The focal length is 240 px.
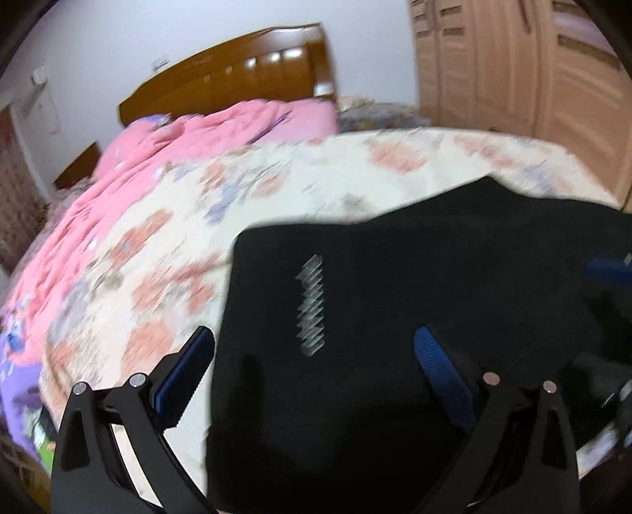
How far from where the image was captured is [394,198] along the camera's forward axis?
0.27 metres

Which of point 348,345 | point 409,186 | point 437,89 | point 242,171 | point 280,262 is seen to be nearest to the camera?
point 348,345

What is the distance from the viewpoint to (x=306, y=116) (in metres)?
1.00

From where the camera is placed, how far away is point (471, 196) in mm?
205

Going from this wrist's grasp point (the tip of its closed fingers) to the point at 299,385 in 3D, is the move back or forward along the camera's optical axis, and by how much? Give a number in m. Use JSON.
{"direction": "back", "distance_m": 0.022}

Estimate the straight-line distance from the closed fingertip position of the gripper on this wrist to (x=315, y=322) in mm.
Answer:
1

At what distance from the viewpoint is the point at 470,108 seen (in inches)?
30.46

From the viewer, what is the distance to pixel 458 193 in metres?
0.21

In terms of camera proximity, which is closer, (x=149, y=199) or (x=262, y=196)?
(x=262, y=196)

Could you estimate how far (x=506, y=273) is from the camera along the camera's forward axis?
0.408ft

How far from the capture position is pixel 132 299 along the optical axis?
23.7 cm

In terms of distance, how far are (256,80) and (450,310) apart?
164.9cm

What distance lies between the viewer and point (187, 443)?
128 millimetres

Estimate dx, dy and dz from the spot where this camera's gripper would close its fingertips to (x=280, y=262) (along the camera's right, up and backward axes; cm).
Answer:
(-2.3, 3.3, -3.1)

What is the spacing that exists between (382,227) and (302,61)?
60.52 inches

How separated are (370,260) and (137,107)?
2189 mm

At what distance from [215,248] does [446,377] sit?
260mm

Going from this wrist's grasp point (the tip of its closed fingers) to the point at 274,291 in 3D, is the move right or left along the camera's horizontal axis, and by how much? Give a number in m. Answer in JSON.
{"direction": "left", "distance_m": 0.024}

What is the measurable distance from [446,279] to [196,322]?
209 mm

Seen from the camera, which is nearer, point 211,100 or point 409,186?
point 409,186

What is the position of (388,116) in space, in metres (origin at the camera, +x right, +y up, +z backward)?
(0.418, 0.816, -1.161)

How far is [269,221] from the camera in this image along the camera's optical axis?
27.8 centimetres

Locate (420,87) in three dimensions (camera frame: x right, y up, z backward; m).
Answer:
(0.719, 1.173, -1.232)

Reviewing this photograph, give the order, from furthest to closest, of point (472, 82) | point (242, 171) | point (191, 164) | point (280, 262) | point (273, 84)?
1. point (273, 84)
2. point (472, 82)
3. point (191, 164)
4. point (242, 171)
5. point (280, 262)

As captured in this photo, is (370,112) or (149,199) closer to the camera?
(149,199)

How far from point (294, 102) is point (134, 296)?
1376mm

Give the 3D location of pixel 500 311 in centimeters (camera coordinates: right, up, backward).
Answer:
(10.9, -3.0, -11.0)
